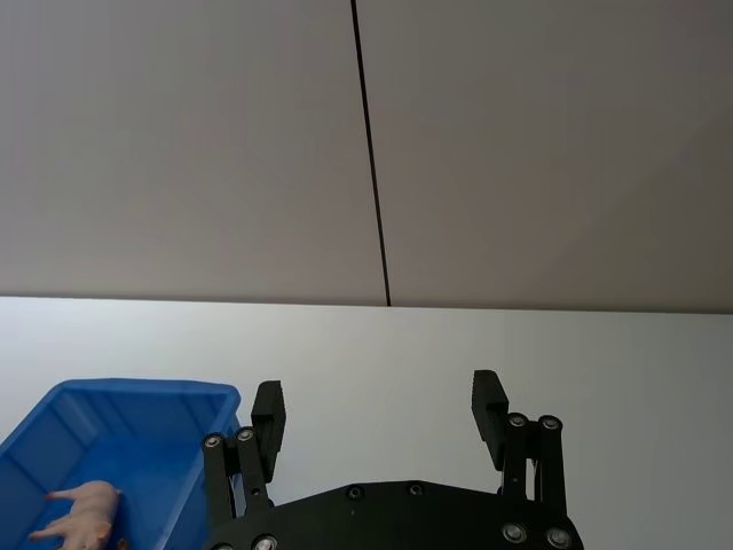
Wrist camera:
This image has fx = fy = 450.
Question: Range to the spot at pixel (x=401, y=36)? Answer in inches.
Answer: 15.1

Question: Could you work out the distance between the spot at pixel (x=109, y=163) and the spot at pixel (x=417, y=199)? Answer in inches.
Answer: 14.1

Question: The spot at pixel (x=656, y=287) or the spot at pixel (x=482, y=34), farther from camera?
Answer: spot at pixel (x=656, y=287)

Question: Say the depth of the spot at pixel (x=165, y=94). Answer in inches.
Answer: 18.0

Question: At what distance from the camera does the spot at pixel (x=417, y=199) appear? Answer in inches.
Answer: 18.4

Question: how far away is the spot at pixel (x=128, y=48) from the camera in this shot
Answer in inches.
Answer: 17.2

